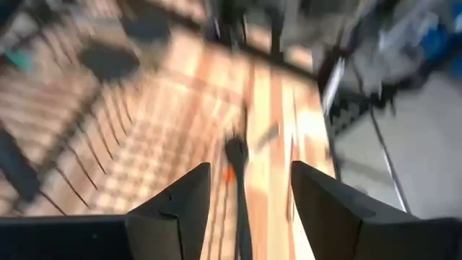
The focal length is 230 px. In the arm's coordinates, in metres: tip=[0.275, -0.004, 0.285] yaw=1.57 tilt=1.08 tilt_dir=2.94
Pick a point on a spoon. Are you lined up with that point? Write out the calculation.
Spoon: at (238, 156)
Going straight down, the gripper lands: below the picture
Error right in the picture ≈ 0.113 m
Error up in the picture ≈ 0.228 m
Picture right, in the arm's axes = (cos(yaw), sin(yaw)) = (cos(1.57), sin(1.57)) = (0.001, 1.000)
Picture up, in the arm's axes = (-sin(yaw), cos(yaw)) = (-1.000, 0.001)
Move = error right * picture right + error up * picture up = 0.113 * (0.001, 1.000) + 0.228 * (-1.000, 0.001) = (-0.228, 0.113) m
New position = tip + move = (0.275, -0.004) + (-0.228, 0.113) = (0.047, 0.109) m
Distance to move = sqrt((-0.228)^2 + 0.113^2) = 0.254 m
Lined up (within 0.02 m)? 0.254 >= 0.02, so no
